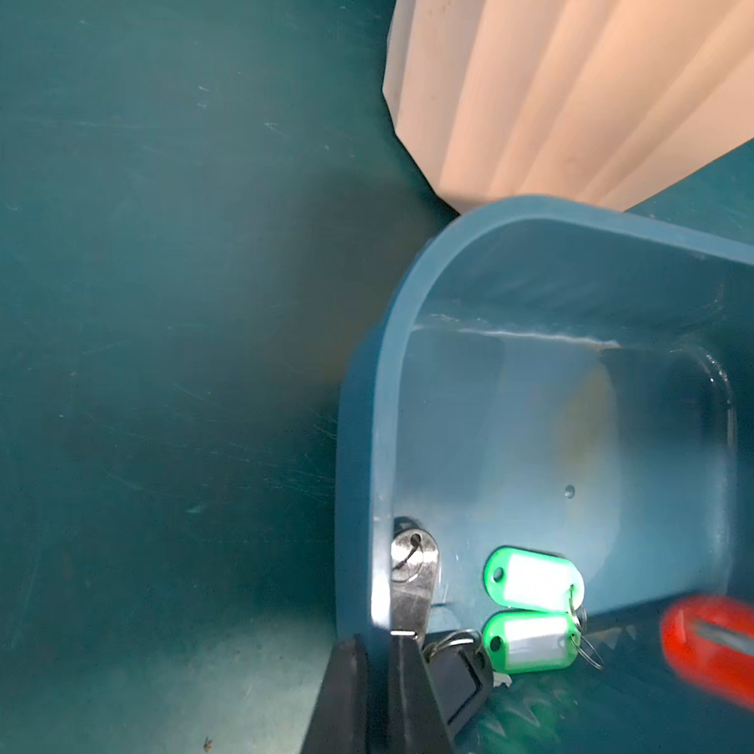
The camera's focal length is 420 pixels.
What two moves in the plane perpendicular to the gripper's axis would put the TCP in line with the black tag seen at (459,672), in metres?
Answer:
Right by 0.031 metres / down by 0.071 metres
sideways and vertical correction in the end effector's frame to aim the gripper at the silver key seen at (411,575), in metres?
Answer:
Right by 0.012 metres / down by 0.037 metres
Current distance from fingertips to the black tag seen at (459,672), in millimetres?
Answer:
85 millimetres
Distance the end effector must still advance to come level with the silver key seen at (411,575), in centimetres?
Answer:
4.8 centimetres
